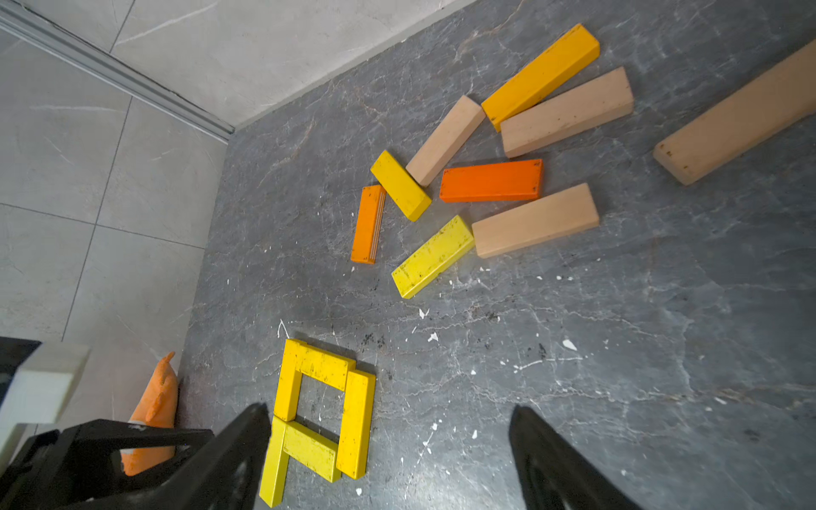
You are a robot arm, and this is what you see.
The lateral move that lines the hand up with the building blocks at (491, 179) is 9 centimeters to the right.
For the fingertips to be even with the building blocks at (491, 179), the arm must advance 20 centimeters.
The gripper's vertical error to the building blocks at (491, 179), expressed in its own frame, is 3 centimeters up.
